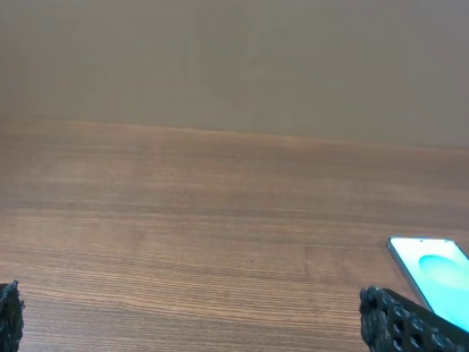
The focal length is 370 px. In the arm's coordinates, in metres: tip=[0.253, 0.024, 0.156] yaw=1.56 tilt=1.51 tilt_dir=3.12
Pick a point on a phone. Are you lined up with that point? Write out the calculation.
Phone: pixel (457, 293)
Where the gripper would land, going straight down: below the image
Error right in the image ~ 0.234 m
Error up in the image ~ 0.161 m
Image right, in the arm's axes = (cos(yaw), sin(yaw)) = (cos(1.56), sin(1.56)) = (0.011, 1.000)
Image up, in the arm's axes = (-sin(yaw), cos(yaw)) = (-1.000, 0.011)
Move = error right * image right + error up * image up = 0.234 * (0.011, 1.000) + 0.161 * (-1.000, 0.011) = (-0.158, 0.236) m
New position = tip + move = (0.253, 0.024) + (-0.158, 0.236) = (0.095, 0.260) m
Length of the move = sqrt((-0.158)**2 + 0.236**2) = 0.284 m
Lined up (within 0.02 m)? 0.284 >= 0.02, so no
